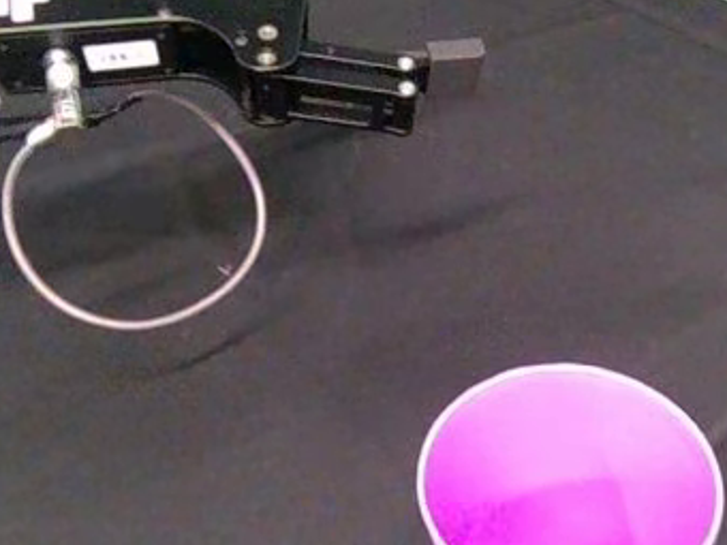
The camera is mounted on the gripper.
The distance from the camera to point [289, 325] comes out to thirty-four centimetres.
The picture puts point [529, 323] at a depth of thirty-two centimetres.
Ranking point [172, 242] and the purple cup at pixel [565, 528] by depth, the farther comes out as point [172, 242].
